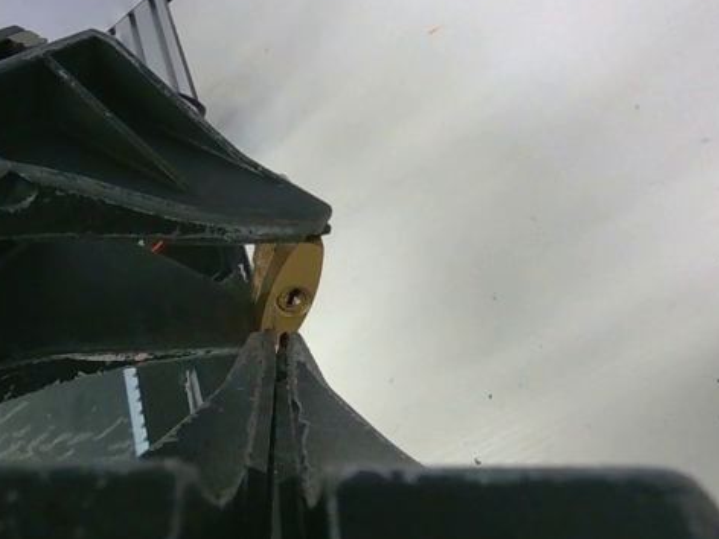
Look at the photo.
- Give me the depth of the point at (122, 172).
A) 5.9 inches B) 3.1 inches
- A
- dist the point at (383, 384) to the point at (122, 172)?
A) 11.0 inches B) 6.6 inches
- A
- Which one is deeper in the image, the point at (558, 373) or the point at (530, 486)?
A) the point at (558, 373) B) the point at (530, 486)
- A
